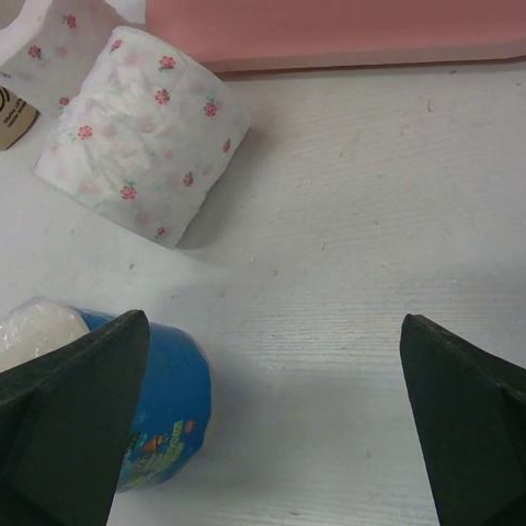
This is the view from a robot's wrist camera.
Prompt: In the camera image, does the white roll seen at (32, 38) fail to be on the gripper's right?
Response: yes

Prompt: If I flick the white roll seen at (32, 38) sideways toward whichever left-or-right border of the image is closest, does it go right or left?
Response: left

